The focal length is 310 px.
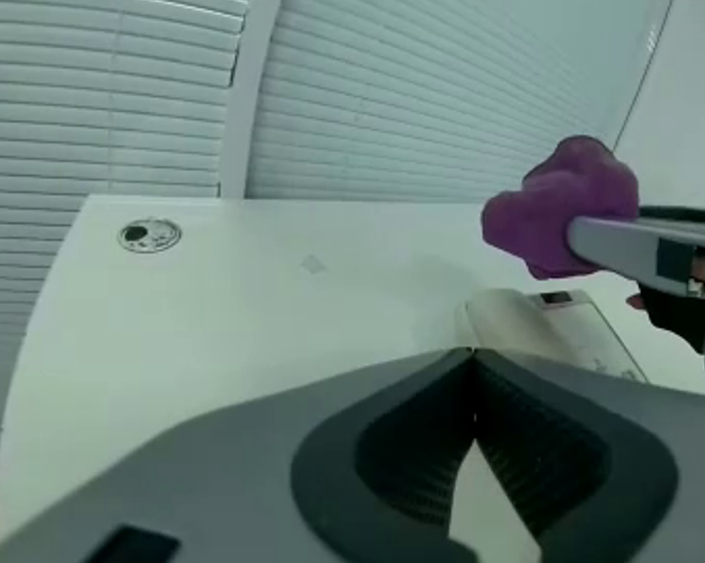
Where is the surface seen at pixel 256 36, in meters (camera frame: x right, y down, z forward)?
(-0.141, -0.281, 0.327)

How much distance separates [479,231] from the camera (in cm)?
53.5

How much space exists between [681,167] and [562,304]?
0.926m

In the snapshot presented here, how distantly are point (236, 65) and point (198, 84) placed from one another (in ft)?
0.173

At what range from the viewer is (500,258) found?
46.4 cm

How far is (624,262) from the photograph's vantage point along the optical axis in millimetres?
116

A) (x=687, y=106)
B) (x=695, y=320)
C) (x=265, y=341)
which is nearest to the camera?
(x=695, y=320)

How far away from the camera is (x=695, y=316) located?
4.03 inches

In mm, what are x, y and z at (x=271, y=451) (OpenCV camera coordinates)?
(-19, 37, 72)

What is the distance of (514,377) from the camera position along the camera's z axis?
0.088m

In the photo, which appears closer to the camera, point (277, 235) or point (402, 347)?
point (402, 347)

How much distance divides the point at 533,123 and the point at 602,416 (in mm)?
745

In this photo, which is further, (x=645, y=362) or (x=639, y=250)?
(x=645, y=362)

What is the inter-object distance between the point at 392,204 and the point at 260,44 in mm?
328

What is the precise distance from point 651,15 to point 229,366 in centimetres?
128.7

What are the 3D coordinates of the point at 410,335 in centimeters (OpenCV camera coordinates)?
(5.4, 5.4, 31.3)

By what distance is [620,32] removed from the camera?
45.1 centimetres

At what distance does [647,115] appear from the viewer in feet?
2.001

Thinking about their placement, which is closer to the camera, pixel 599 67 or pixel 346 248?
pixel 346 248

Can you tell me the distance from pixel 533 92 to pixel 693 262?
0.644 metres

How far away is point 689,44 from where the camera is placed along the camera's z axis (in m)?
0.398

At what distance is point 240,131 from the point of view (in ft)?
1.331

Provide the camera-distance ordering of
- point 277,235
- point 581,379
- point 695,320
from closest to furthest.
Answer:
point 581,379, point 695,320, point 277,235
